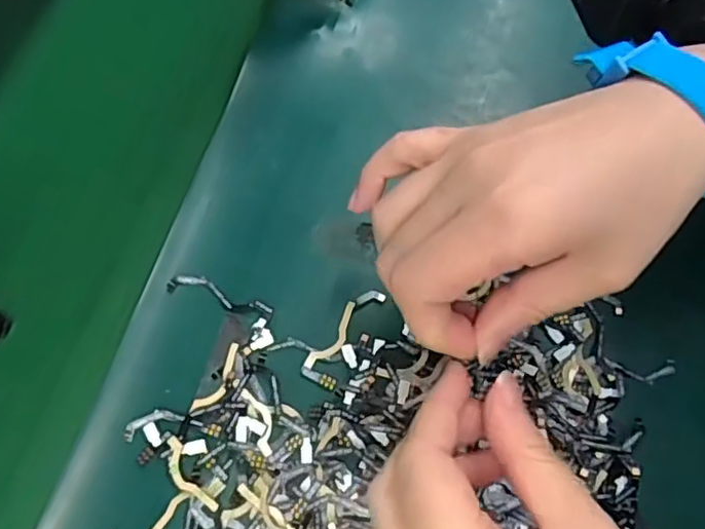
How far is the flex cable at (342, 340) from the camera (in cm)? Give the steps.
Edge pixels: (383, 292), (314, 382)
Actual size ~ 5.5 cm
Apparent size = sqrt((383 - 314)**2 + (382 - 292)**2) = 113 px
Focal length ~ 640 px
Distance from the camera = focal length * actual size / apparent size = 640 * 5.5 / 113 = 31.2 cm
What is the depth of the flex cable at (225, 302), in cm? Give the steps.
Edge pixels: (170, 278), (272, 316)
Actual size ~ 5.4 cm
Apparent size = sqrt((272 - 170)**2 + (316 - 278)**2) = 109 px
Distance from the camera = focal length * actual size / apparent size = 640 * 5.4 / 109 = 31.7 cm
